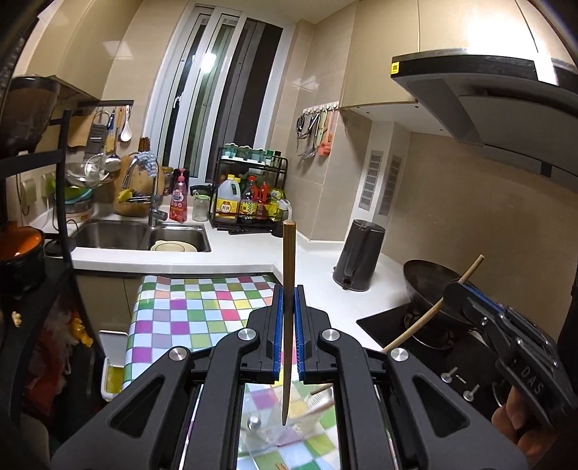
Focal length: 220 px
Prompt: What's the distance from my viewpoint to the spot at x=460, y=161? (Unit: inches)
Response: Roughly 27.7 inches

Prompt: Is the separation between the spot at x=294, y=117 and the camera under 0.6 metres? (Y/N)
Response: N

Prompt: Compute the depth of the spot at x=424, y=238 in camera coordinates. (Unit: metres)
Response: Roughly 0.883 metres

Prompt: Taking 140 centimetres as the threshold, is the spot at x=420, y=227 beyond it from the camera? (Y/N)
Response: N

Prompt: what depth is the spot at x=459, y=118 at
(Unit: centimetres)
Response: Roughly 51.4 centimetres

